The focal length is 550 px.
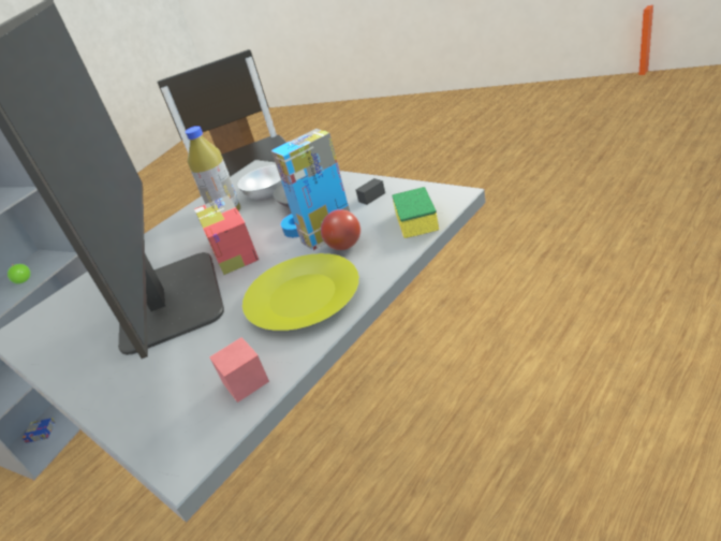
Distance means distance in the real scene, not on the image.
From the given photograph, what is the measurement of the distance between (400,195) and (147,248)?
20.57 inches

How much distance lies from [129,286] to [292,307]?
9.56 inches

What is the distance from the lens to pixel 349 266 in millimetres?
841

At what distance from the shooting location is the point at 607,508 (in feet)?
4.305

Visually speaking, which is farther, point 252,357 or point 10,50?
point 252,357

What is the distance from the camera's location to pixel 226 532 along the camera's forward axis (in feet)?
4.739

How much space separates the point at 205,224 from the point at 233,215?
51 millimetres

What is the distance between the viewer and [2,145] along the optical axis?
161.7 cm

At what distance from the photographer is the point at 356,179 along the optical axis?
1115 millimetres

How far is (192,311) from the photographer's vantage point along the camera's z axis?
0.841 metres

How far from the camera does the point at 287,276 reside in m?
0.870

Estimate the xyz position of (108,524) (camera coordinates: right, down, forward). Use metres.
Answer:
(-0.732, 0.736, 1.537)

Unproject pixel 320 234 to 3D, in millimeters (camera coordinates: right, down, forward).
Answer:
(-70, -61, 924)

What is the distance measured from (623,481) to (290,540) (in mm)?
834

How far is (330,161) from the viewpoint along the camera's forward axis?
0.884 meters

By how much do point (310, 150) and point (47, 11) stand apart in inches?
17.48

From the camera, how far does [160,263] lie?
1011 mm

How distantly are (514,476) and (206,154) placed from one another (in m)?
1.087

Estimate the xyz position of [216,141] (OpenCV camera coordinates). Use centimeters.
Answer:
(-73.2, -65.4, 271.3)
